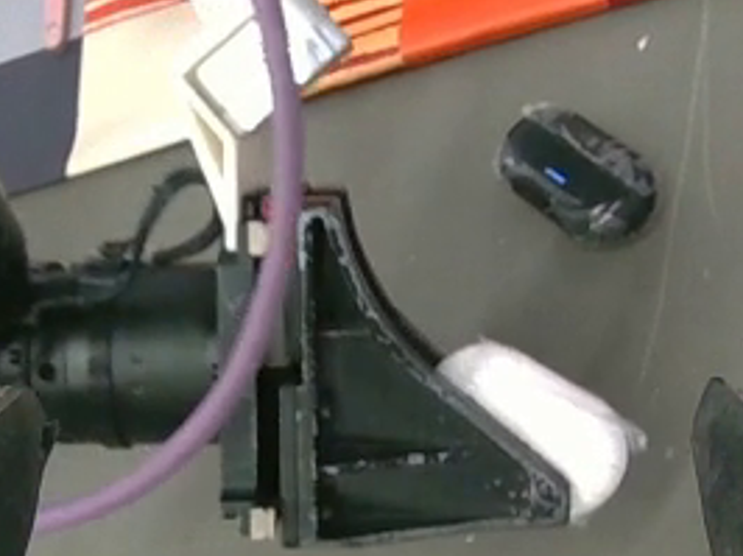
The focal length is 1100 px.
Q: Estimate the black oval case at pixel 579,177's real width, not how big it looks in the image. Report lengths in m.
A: Roughly 0.039 m
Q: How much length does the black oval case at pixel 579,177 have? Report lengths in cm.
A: Roughly 6.6 cm
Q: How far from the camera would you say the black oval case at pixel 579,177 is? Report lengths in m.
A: Roughly 0.412 m
